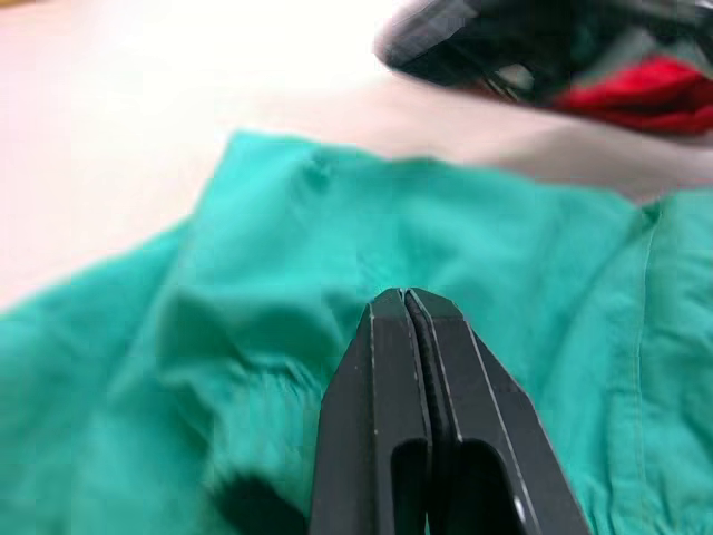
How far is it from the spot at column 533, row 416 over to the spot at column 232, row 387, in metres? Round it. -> They're about 0.05 m apart.
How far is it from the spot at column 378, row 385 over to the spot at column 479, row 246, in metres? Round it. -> They're about 0.07 m apart.
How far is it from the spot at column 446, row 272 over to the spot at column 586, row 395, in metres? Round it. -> They're about 0.04 m apart.
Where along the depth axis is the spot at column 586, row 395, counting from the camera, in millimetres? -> Depth: 102 mm.
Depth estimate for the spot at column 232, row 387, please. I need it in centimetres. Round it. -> It's 8 cm away.
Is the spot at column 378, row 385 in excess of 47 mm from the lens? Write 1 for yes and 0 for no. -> 1
